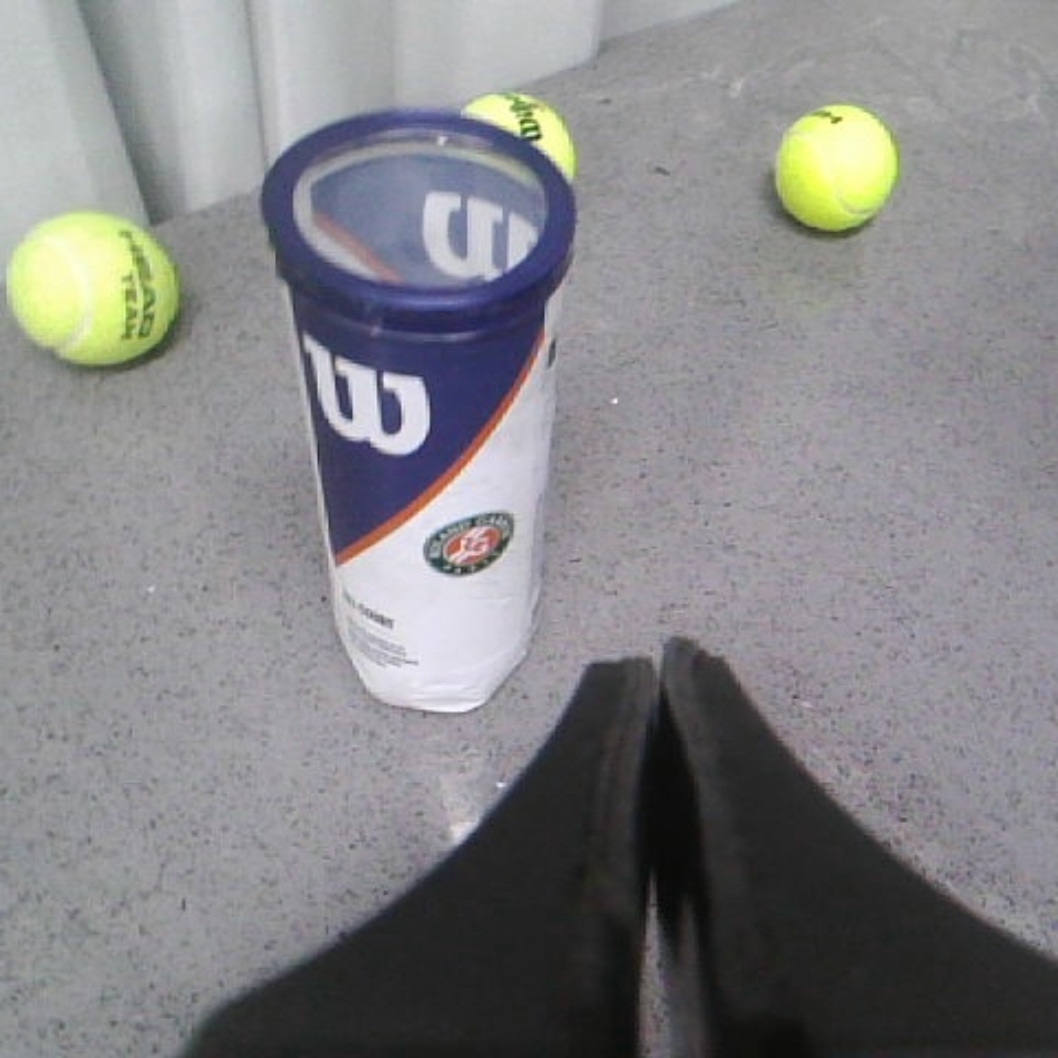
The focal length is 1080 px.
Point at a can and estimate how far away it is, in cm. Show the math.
Pixel: (419, 225)
Endpoints: (310, 431), (553, 387)
Apparent size = √((553 - 310)² + (431 - 387)²) = 247 px
True size ≈ 6.8 cm
Distance from the camera = focal length · true size / apparent size = 1080 · 6.8 / 247 = 29.7 cm
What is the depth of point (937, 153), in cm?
69.6
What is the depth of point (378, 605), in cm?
34.9
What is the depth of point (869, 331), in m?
0.582
